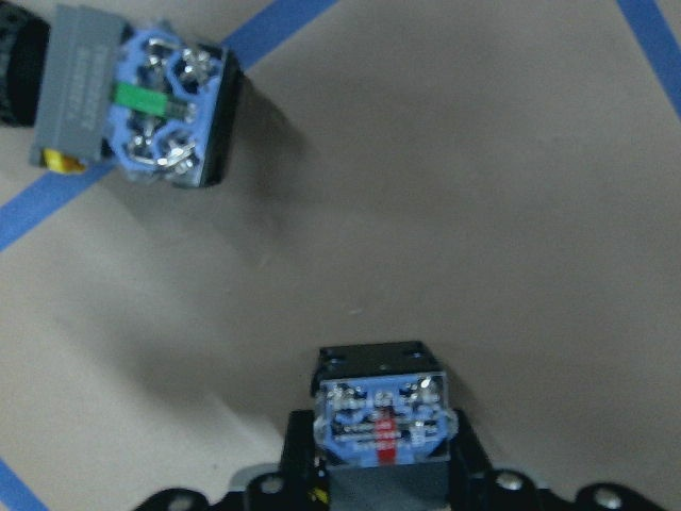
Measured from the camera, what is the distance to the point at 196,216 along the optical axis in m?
0.146

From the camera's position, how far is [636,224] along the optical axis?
0.513ft

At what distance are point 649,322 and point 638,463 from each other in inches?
2.03

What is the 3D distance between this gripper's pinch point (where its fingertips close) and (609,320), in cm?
8.3

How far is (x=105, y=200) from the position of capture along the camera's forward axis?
5.67 inches

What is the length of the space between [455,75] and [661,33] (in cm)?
6.4

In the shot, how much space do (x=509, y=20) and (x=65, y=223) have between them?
143 millimetres

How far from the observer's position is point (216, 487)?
0.161 m

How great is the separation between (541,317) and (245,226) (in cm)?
9.9

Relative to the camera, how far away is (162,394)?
0.508ft

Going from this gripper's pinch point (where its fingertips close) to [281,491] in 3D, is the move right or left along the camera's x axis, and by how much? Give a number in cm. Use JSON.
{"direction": "left", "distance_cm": 2.6}

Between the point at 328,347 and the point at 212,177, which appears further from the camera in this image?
the point at 328,347

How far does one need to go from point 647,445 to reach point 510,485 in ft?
0.303

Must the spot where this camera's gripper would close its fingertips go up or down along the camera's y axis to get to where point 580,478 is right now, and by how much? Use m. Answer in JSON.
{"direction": "down", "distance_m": 0.019}

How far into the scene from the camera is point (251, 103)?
0.467 feet

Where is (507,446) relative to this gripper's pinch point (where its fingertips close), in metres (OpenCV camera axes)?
(0.043, 0.006, 0.006)

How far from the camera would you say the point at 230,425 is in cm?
15.8

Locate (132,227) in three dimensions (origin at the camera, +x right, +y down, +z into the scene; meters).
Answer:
(-0.063, -0.008, 0.146)

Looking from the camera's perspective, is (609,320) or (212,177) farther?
(609,320)

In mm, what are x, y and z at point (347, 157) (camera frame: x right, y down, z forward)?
(1, -29, 147)

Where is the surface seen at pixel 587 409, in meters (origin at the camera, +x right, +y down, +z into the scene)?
(0.082, 0.052, 0.166)

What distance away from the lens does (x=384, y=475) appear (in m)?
0.129

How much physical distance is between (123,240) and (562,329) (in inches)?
5.53

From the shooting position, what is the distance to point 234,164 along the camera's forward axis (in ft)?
0.475

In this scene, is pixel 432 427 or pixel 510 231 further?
pixel 510 231
